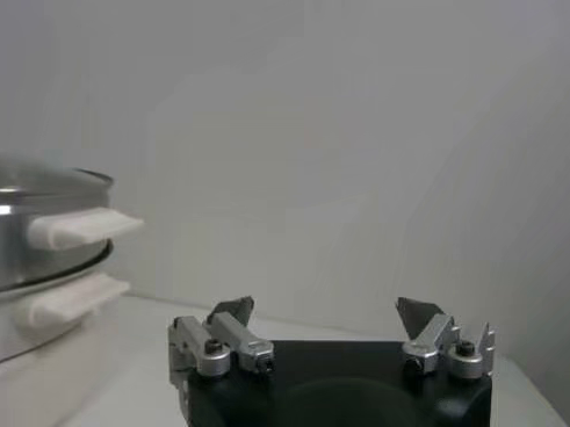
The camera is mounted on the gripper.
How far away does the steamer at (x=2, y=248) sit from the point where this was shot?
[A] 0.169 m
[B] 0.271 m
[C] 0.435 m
B
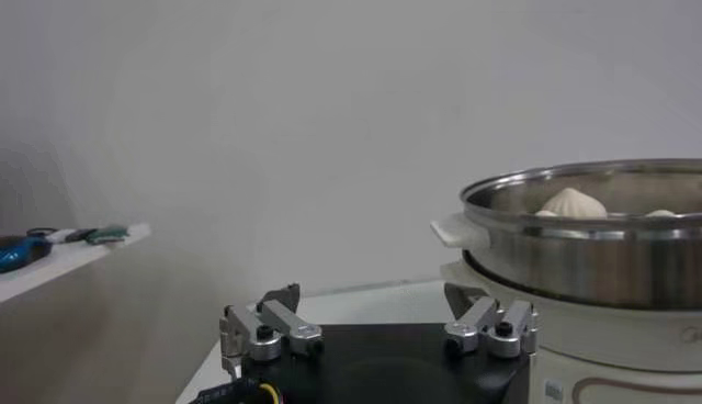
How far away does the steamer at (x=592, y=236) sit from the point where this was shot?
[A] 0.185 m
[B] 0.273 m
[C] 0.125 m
B
